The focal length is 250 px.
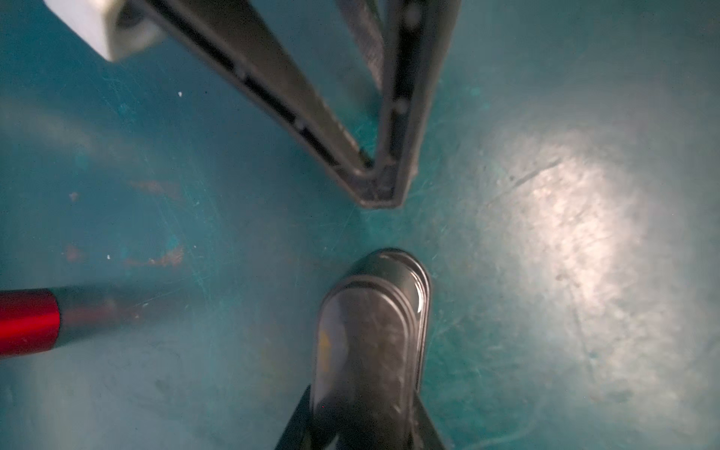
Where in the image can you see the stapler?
(370, 331)

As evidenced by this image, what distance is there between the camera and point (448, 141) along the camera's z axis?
0.381 ft

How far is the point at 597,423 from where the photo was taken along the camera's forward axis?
3.77 inches

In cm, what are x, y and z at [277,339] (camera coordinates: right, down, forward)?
(-4.3, 5.1, 13.9)

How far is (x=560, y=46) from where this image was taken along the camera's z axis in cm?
10.4

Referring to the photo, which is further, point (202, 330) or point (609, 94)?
point (202, 330)

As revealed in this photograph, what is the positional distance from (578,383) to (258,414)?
0.502 ft

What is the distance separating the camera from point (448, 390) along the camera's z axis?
0.368 feet

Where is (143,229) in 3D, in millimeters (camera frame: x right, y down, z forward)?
(-147, -8, 175)

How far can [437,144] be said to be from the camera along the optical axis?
0.118m

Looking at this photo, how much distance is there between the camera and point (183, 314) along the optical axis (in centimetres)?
16.1

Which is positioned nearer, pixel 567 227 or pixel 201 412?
pixel 567 227

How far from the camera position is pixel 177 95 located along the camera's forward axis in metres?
0.170

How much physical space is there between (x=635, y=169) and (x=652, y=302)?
4.7 centimetres

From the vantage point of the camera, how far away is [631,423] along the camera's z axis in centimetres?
9.3

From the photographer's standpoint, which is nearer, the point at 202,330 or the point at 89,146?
the point at 202,330

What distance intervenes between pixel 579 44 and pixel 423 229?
9.3 cm

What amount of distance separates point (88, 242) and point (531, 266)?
292 mm
